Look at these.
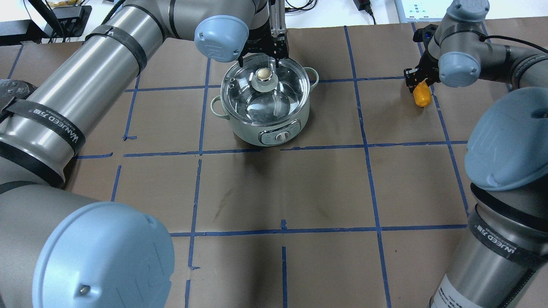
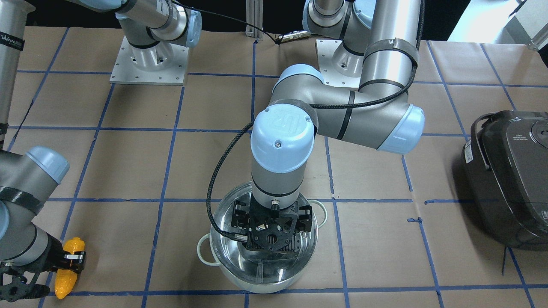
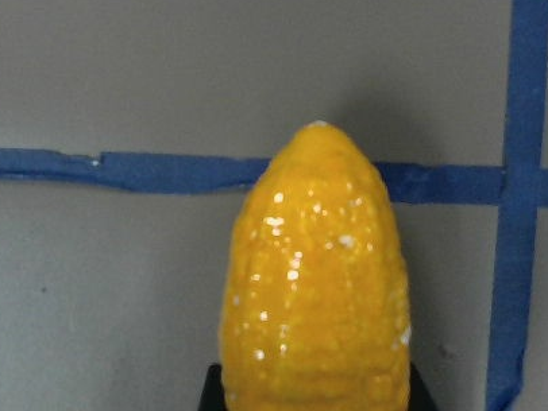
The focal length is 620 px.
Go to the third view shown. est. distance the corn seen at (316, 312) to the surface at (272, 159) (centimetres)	4.5
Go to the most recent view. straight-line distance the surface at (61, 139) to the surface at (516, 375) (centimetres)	13.0
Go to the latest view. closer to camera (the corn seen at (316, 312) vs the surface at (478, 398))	corn seen at (316, 312)
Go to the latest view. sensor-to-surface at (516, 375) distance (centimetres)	16.4
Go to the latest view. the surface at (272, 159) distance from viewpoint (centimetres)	15.4
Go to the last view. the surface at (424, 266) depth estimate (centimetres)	15.9
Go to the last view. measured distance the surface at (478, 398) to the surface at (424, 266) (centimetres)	3.8
